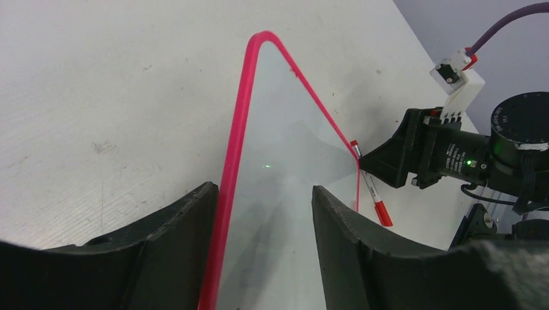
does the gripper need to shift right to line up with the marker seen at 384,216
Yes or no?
Yes
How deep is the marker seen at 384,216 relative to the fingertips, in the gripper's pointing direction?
0.119 m
